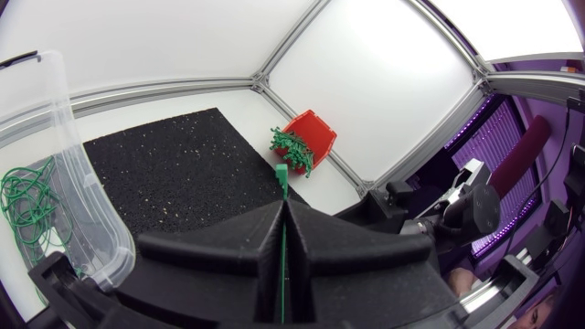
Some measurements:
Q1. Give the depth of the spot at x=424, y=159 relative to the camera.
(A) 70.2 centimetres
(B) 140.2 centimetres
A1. A

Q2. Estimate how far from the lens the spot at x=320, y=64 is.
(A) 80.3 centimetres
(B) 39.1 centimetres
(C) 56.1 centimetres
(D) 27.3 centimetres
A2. A

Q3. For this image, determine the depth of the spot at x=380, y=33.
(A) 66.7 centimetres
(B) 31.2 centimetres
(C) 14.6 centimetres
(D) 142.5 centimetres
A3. A

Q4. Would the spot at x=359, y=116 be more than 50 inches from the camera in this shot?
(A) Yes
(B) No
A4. B

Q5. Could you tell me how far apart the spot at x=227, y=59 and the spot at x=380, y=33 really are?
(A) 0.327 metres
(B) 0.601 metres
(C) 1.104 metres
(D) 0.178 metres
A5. B

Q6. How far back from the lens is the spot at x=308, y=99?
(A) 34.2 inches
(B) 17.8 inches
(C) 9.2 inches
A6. A

